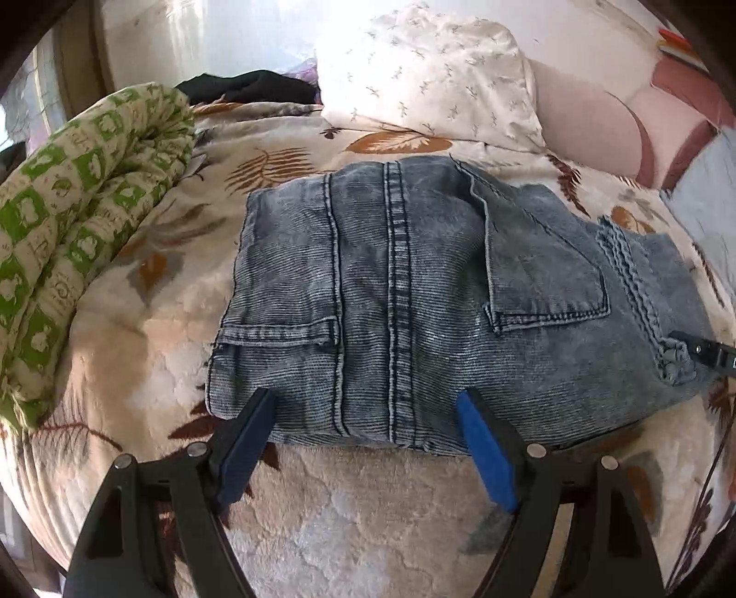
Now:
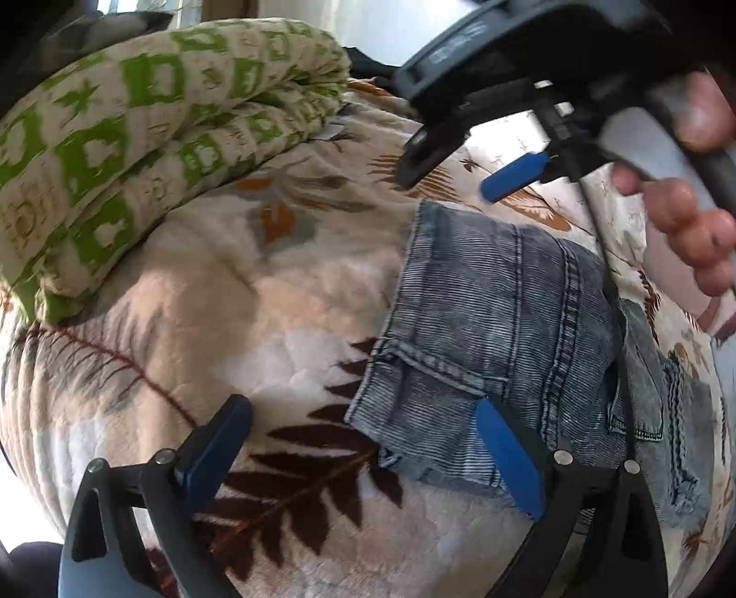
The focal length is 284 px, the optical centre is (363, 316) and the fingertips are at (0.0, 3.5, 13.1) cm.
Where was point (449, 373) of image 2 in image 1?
[271, 336]
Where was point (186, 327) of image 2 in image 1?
[100, 381]
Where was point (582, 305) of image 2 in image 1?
[410, 212]
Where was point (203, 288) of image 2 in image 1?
[108, 348]
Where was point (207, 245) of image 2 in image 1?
[103, 316]
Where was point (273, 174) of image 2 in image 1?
[146, 230]
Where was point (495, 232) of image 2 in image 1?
[304, 190]
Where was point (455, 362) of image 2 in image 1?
[278, 323]
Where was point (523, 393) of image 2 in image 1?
[358, 325]
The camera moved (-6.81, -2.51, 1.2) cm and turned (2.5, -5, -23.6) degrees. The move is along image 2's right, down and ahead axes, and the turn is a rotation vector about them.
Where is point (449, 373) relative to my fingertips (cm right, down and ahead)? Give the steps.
Match in image 1: (271, 336)
Lens distortion: small
Corrected for the turn = (271, 336) rotated by (-2.5, 5, 23.6) degrees = (294, 315)
Parallax in x = 294 - 449 = -155 px
Pixels from centre = 294 - 363 = -69 px
Depth = (focal length * move right - pixels from centre * move ahead) / parallax = (284 * (-6.81) - (-69) * 1.2) / (-155) = (-1934.04 - (-82.8)) / (-155) = -1851.24 / (-155) = 11.9 cm
Right of the camera: about 3.8 cm
Down from the camera: about 2.5 cm
Offset = (right, down, depth) - fingertips = (3.8, 2.5, 11.9) - (0.0, 3.5, 13.1) = (3.8, -1.0, -1.2) cm
Is that point where the fingertips would close? maybe
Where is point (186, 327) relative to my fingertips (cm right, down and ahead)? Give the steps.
Match in image 1: (100, 381)
Lens distortion: too large to triangulate
Depth by eye: about 11.5 cm
Right of the camera: about -8.4 cm
Down from the camera: about 0.5 cm
Offset = (right, down, depth) - fingertips = (-8.4, 0.5, 11.5) - (0.0, 3.5, 13.1) = (-8.4, -3.0, -1.6) cm
Is that point where the fingertips would close? no
